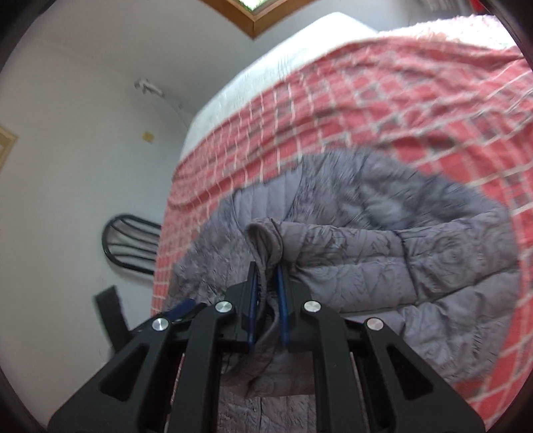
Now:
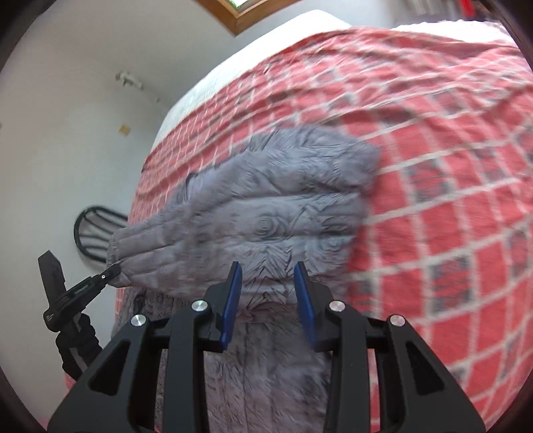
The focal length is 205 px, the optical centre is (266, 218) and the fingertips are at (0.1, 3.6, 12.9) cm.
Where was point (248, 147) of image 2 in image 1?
[300, 166]
